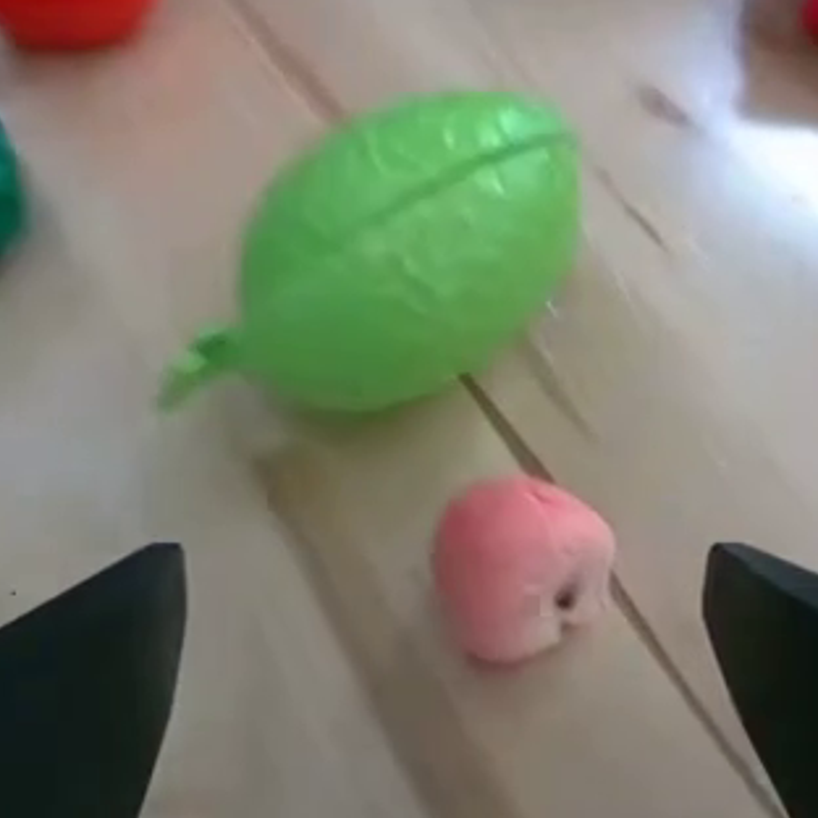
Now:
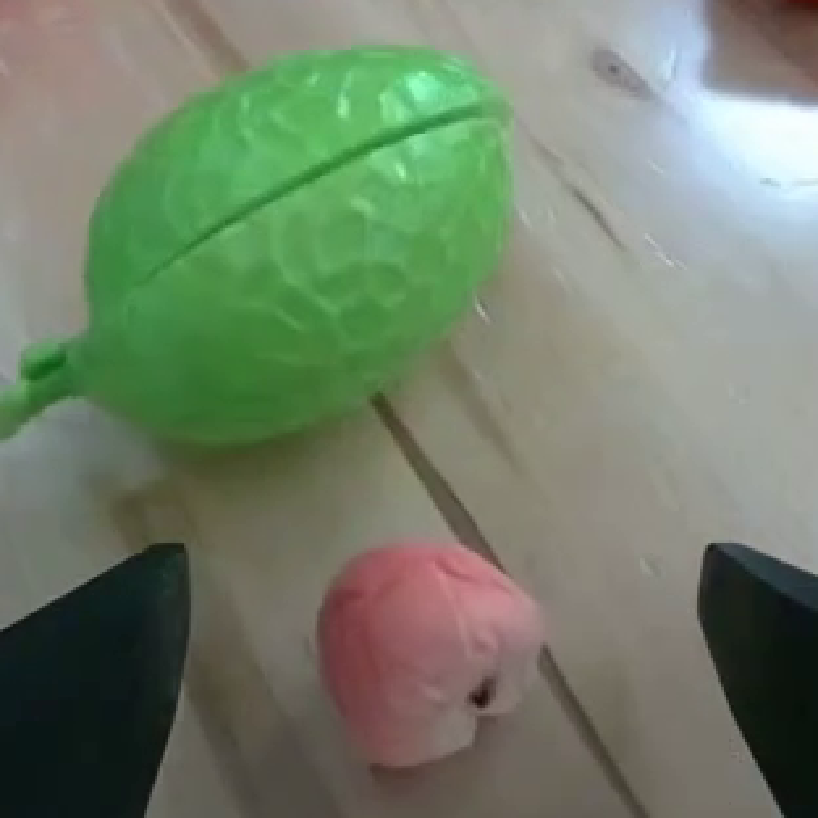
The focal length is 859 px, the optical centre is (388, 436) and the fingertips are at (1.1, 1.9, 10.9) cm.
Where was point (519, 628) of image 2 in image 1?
[597, 539]
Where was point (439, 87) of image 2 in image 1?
[522, 120]
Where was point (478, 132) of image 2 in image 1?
[555, 155]
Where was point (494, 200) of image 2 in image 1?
[567, 210]
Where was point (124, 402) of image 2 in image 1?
[275, 373]
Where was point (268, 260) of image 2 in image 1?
[397, 256]
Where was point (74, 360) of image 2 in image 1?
[236, 339]
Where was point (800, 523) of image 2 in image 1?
out of view
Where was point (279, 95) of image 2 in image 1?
[397, 128]
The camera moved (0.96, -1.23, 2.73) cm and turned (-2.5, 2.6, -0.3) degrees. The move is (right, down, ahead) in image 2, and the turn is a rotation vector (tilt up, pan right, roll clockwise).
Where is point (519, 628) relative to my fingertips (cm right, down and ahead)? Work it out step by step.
In image 1: (597, 539)
Lens distortion: small
Without the rotation = (597, 539) rotated by (2.5, -2.6, 0.3) degrees = (555, 501)
Disparity in y = 501 − 628 = -127 px
Pixels from centre = 501 − 436 = 65 px
Depth = (focal length × move down − pixels from centre × move ahead) ÷ disparity = (859 × (-1.23) − 65 × 2.73) ÷ (-127) = (-1056.57 − 177.45) ÷ (-127) = -1234.02 ÷ (-127) = 9.7 cm
Right of the camera = (x − centre x) × depth ÷ focal length = (519 − 388) × 9.7 ÷ 859 = 1.5 cm
Down from the camera = (y − centre y) × depth ÷ focal length = (628 − 436) × 9.7 ÷ 859 = 2.2 cm
From the fingertips = (right, down, depth) − fingertips = (1.5, 2.2, 9.7) − (1.1, 1.9, 10.9) = (0.4, 0.3, -1.2) cm
Between the fingers? yes
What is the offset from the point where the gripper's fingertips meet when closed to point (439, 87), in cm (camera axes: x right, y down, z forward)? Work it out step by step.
In image 1: (522, 120)
Lens distortion: small
Without the rotation = (522, 120) rotated by (2.5, -2.6, 0.3) degrees = (486, 79)
Disparity in x = 486 − 439 = 47 px
Pixels from centre = 486 − 388 = 98 px
Depth = (focal length × move right − pixels from centre × move ahead) ÷ disparity = (859 × 0.96 − 98 × 2.73) ÷ 47 = (824.64 − 267.54) ÷ 47 = 557.1 ÷ 47 = 11.9 cm
Right of the camera = (x − centre x) × depth ÷ focal length = (439 − 388) × 11.9 ÷ 859 = 0.7 cm
Down from the camera = (y − centre y) × depth ÷ focal length = (87 − 436) × 11.9 ÷ 859 = -4.8 cm
From the fingertips = (right, down, depth) − fingertips = (0.7, -4.8, 11.9) − (1.1, 1.9, 10.9) = (-0.4, -6.7, 1.0) cm
Between the fingers? no
